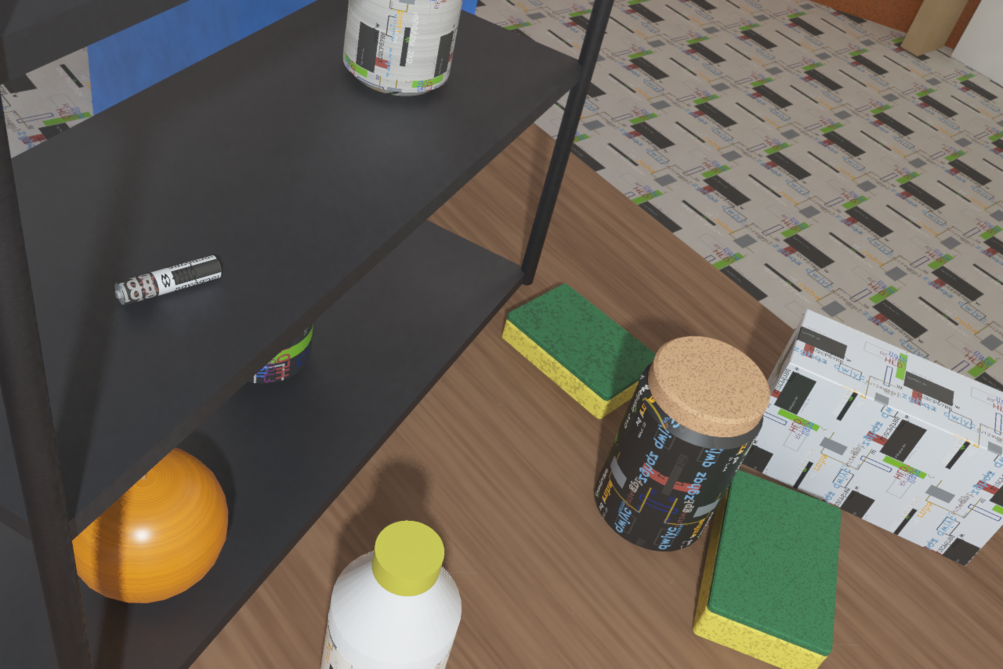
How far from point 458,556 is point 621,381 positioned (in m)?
0.180

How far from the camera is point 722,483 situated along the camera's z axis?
0.588 metres

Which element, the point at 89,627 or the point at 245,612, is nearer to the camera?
the point at 89,627

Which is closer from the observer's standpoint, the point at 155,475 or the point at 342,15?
the point at 155,475

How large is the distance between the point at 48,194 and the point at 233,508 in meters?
0.208

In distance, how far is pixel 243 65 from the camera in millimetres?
583

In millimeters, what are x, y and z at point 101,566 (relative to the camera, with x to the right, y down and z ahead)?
(-193, 112, 481)

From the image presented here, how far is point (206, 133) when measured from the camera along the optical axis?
1.729ft

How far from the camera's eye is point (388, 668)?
1.439 ft

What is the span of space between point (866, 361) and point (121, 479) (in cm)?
47.5

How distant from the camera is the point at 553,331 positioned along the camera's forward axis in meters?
0.724

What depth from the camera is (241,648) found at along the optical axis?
1.739 ft

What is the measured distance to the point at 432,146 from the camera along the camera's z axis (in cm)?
56.1

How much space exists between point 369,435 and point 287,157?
0.642ft

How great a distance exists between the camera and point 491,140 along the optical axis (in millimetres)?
578

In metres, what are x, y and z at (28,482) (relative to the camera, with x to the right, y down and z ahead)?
(-0.147, 0.046, 0.310)

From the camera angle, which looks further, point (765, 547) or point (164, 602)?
point (765, 547)

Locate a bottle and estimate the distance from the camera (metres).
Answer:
(394, 605), 0.430 metres

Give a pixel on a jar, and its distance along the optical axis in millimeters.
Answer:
[681, 442], 559 millimeters
